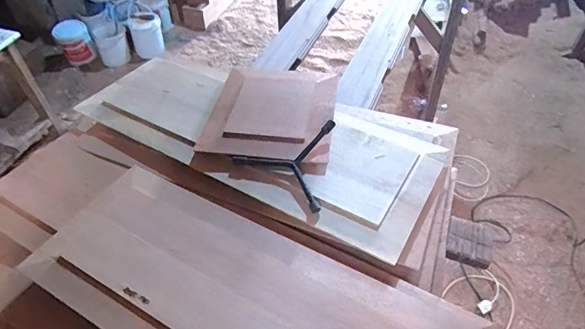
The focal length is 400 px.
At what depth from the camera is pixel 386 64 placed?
3.240ft

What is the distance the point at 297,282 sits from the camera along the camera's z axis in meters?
0.48

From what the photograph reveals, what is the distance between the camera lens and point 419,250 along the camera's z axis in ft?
1.77

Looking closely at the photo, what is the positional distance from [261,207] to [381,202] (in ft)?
0.56

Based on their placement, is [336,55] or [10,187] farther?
[336,55]

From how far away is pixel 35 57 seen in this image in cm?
207.3

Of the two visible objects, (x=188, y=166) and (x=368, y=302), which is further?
(x=188, y=166)

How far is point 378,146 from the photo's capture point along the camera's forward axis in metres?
0.63

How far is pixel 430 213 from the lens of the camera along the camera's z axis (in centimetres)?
57.6

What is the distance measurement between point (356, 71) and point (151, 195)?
59.0cm

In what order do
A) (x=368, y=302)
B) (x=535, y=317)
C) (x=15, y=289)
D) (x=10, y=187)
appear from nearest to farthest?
(x=368, y=302)
(x=15, y=289)
(x=10, y=187)
(x=535, y=317)

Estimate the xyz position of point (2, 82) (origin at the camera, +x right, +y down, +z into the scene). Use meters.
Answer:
(-1.236, -0.348, 1.722)

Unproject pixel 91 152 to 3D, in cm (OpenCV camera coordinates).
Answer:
(-34.0, -2.1, 68.2)

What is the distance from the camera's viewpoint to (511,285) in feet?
4.64

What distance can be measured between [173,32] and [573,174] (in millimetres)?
2183

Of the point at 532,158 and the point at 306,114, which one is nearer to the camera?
the point at 306,114

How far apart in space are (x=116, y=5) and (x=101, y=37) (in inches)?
7.41

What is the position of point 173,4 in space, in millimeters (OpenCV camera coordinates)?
(-680, -910, 2302)

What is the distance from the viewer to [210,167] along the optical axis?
0.62 m

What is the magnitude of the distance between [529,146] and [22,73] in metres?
2.20

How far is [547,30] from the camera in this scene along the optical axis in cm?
211.5

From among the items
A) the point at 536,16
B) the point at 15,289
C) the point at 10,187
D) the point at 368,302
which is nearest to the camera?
the point at 368,302

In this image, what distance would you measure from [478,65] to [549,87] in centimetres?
35.1
